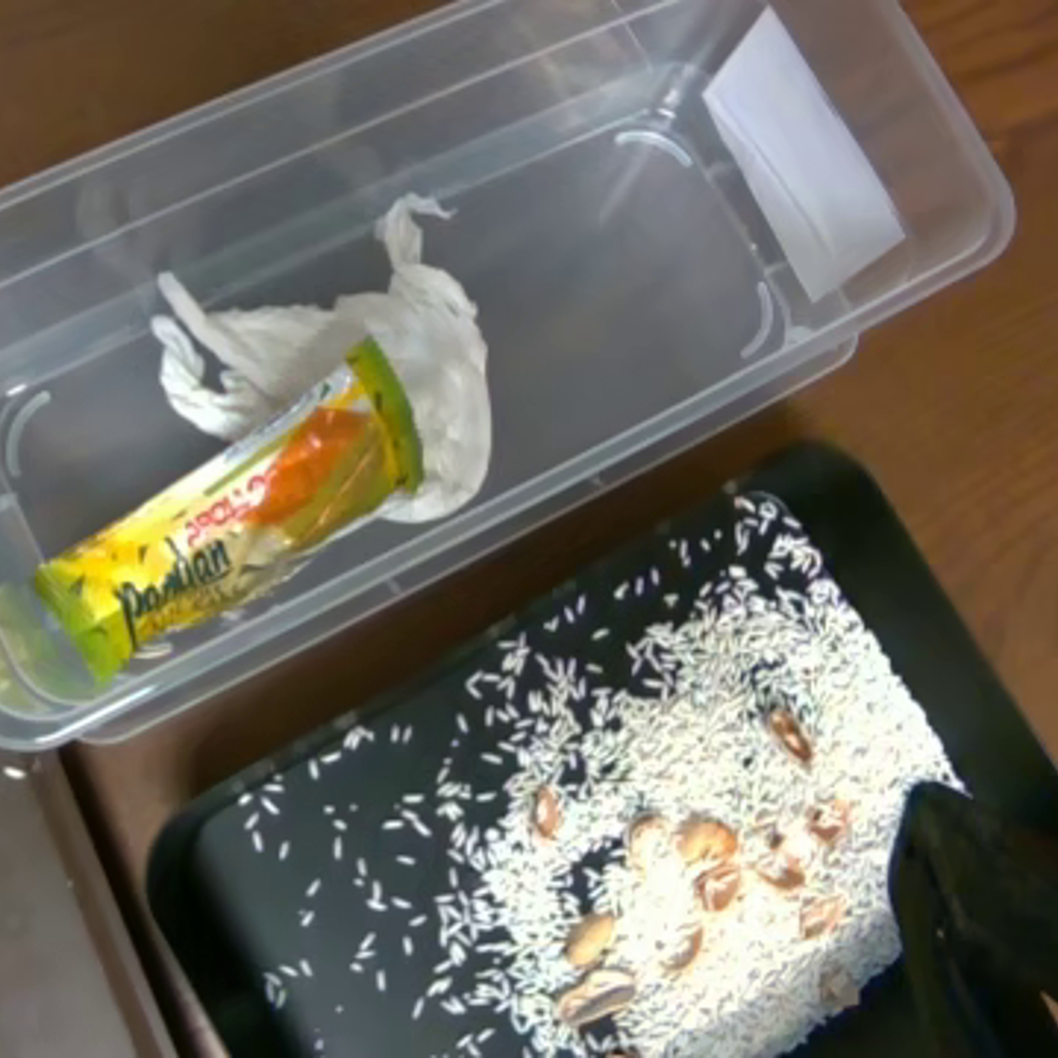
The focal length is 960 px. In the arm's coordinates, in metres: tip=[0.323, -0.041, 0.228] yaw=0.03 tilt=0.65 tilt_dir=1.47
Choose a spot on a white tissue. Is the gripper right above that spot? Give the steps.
White tissue: at (283, 342)
Where the gripper would land: (340, 774)
Error right in the image ~ -0.022 m
Error up in the image ~ 0.142 m
Image right, in the arm's axes = (cos(yaw), sin(yaw)) = (cos(0.03), sin(0.03)) = (1.000, 0.030)
Image up, in the arm's axes = (-sin(yaw), cos(yaw)) = (-0.030, 1.000)
Move = error right * image right + error up * image up = -0.022 * (1.000, 0.030) + 0.142 * (-0.030, 1.000) = (-0.026, 0.141) m
New position = tip + move = (0.323, -0.041) + (-0.026, 0.141) = (0.297, 0.100) m
Length of the move = sqrt((-0.026)**2 + 0.141**2) = 0.143 m
Lined up (within 0.02 m)? 0.143 >= 0.02, so no
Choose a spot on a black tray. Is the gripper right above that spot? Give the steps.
Black tray: at (218, 900)
Where the gripper would land: (340, 774)
Error right in the image ~ -0.039 m
Error up in the image ~ -0.041 m
Image right, in the arm's axes = (cos(yaw), sin(yaw)) = (cos(0.03), sin(0.03)) = (1.000, 0.030)
Image up, in the arm's axes = (-sin(yaw), cos(yaw)) = (-0.030, 1.000)
Move = error right * image right + error up * image up = -0.039 * (1.000, 0.030) + (-0.041) * (-0.030, 1.000) = (-0.038, -0.042) m
New position = tip + move = (0.323, -0.041) + (-0.038, -0.042) = (0.285, -0.083) m
Length of the move = sqrt((-0.038)**2 + (-0.042)**2) = 0.057 m
Lined up (within 0.02 m)? 0.057 >= 0.02, so no
